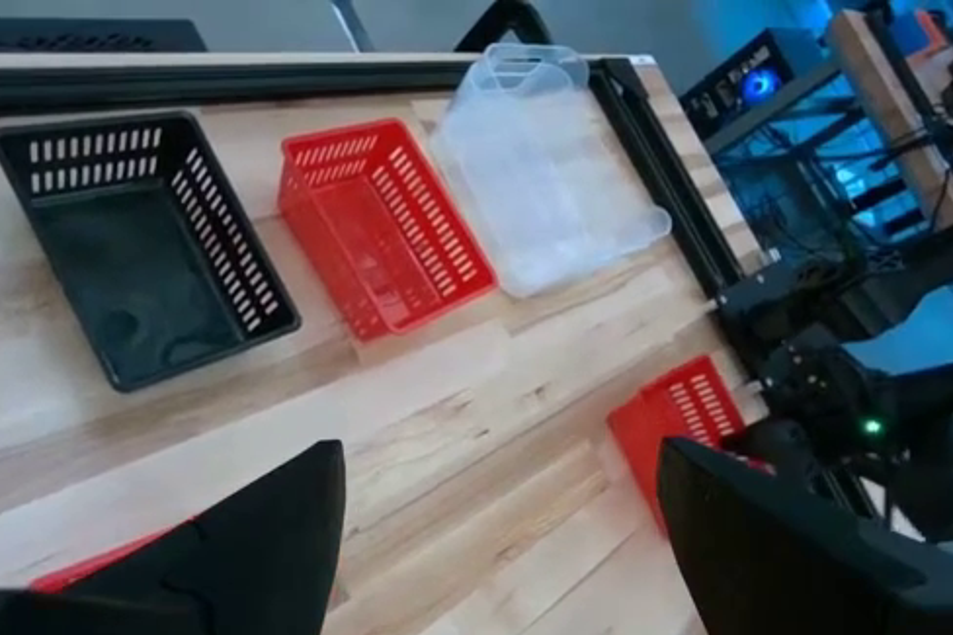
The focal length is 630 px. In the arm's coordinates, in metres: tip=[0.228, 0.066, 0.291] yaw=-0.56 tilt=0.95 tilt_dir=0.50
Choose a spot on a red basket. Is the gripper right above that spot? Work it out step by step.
Red basket: pixel (383, 235)
Going straight down, the gripper lands at: (141, 594)
Offset right in the image ≈ 0.129 m
Offset up in the image ≈ 0.279 m
Image right, in the arm's axes = (cos(yaw), sin(yaw)) = (cos(-0.56), sin(-0.56)) = (0.847, -0.531)
Image up, in the arm's axes = (-sin(yaw), cos(yaw)) = (0.531, 0.847)
Move = offset right × image right + offset up × image up = 0.129 × (0.847, -0.531) + 0.279 × (0.531, 0.847) = (0.257, 0.168) m
New position = tip + move = (0.228, 0.066) + (0.257, 0.168) = (0.485, 0.234) m
Distance to move = √(0.257² + 0.168²) = 0.307 m
Lined up (within 0.02 m)? 0.307 ≥ 0.02, so no
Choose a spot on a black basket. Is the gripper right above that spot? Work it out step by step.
Black basket: pixel (174, 292)
Going straight down, the gripper lands at: (141, 594)
Offset right in the image ≈ -0.014 m, ignoring height (the point only appears right of the landing spot because of the viewpoint)
Offset up in the image ≈ 0.181 m
Image right, in the arm's axes = (cos(yaw), sin(yaw)) = (cos(-0.56), sin(-0.56)) = (0.847, -0.531)
Image up, in the arm's axes = (-sin(yaw), cos(yaw)) = (0.531, 0.847)
Move = offset right × image right + offset up × image up = -0.014 × (0.847, -0.531) + 0.181 × (0.531, 0.847) = (0.084, 0.161) m
New position = tip + move = (0.228, 0.066) + (0.084, 0.161) = (0.312, 0.227) m
Distance to move = √(0.084² + 0.161²) = 0.182 m
Lined up (within 0.02 m)? 0.182 ≥ 0.02, so no
